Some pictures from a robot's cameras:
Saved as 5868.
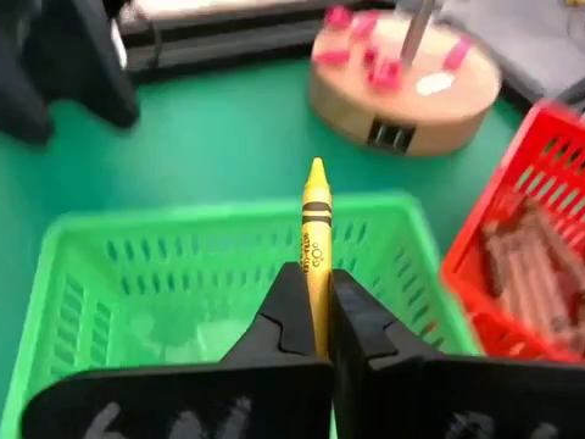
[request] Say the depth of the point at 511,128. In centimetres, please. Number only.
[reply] 30.7
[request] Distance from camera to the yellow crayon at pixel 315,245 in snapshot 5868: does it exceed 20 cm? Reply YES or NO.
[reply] NO
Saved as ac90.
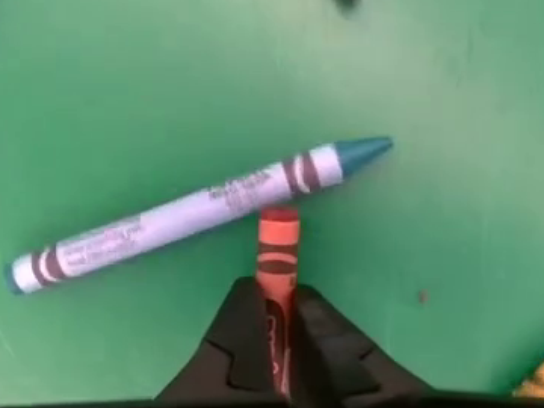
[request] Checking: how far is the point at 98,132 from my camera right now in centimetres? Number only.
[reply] 11.2
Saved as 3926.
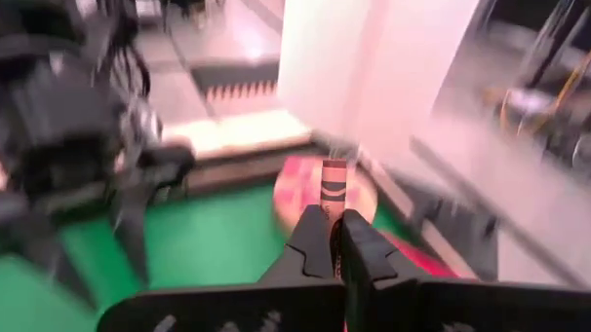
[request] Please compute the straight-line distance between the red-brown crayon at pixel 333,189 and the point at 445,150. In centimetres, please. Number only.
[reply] 221.0
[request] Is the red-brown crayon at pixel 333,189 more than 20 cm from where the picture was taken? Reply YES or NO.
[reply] NO
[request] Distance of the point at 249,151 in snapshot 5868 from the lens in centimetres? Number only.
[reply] 26.4
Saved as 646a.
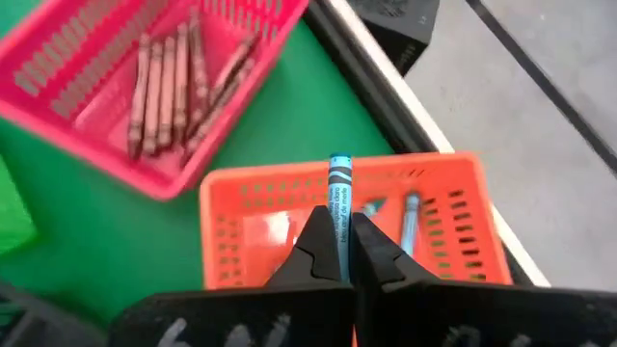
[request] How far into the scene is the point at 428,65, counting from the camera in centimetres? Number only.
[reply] 128.6
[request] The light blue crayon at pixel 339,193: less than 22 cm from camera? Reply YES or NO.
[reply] YES
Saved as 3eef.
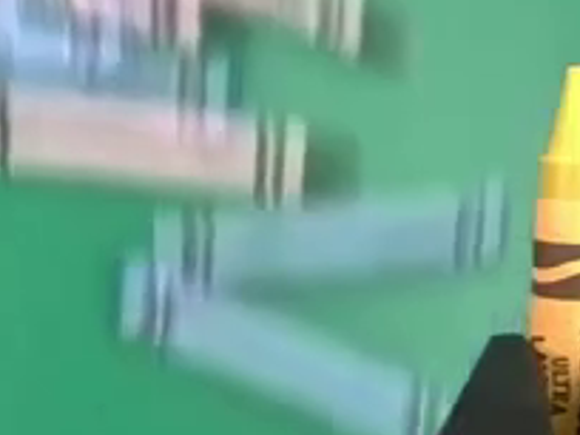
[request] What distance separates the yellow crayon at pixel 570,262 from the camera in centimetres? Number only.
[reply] 9.6
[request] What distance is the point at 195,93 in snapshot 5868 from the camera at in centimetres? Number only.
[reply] 29.4
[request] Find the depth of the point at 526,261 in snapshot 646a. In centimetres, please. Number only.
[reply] 22.3
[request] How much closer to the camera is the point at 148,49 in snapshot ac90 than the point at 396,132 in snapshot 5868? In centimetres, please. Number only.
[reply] 15.0
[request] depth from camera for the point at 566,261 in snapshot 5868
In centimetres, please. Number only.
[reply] 22.3
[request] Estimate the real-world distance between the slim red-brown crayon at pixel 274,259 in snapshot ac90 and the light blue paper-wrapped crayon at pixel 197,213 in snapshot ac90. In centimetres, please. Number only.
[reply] 2.0
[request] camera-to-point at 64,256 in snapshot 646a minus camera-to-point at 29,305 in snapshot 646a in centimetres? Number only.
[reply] 5.5
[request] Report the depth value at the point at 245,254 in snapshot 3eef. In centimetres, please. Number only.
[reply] 21.1
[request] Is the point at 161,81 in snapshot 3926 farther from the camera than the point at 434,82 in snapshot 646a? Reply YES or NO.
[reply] YES
